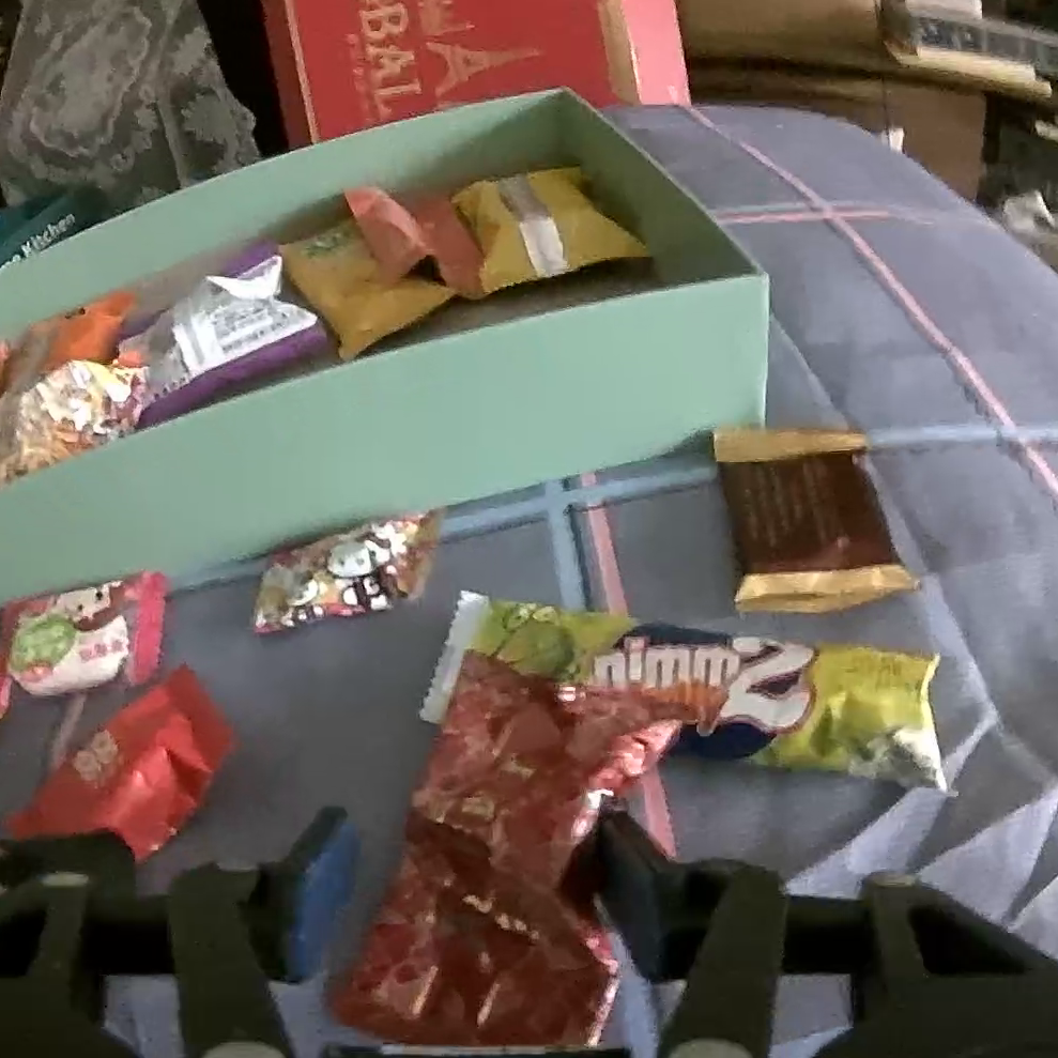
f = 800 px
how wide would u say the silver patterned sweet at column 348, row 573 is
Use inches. 1.0 in
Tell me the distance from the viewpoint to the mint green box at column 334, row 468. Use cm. 22.6 cm
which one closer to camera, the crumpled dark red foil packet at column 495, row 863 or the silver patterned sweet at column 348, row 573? the crumpled dark red foil packet
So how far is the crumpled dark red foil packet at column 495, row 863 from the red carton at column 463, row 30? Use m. 0.645 m
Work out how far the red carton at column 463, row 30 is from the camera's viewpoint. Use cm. 50.6 cm
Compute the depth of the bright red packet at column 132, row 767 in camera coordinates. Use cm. 18.3 cm
